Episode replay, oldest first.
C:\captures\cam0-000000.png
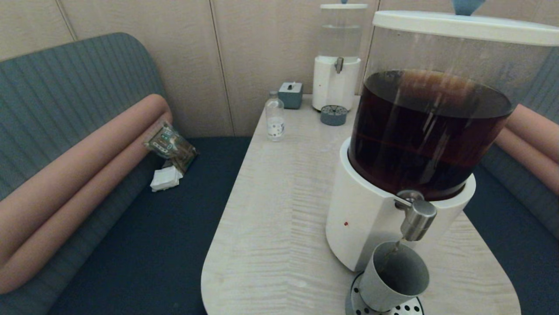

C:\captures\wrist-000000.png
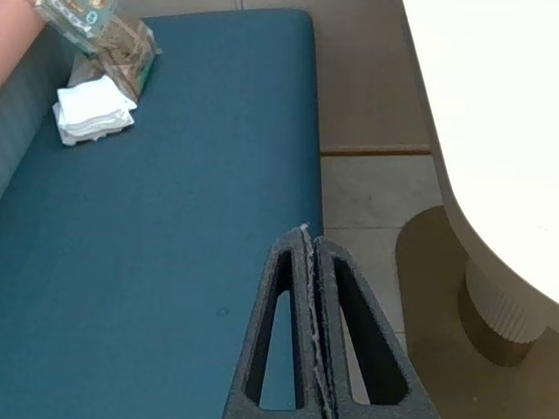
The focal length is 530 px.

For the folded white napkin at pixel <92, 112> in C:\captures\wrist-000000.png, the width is 146 mm.
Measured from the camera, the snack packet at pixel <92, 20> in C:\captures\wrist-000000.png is 974 mm away.
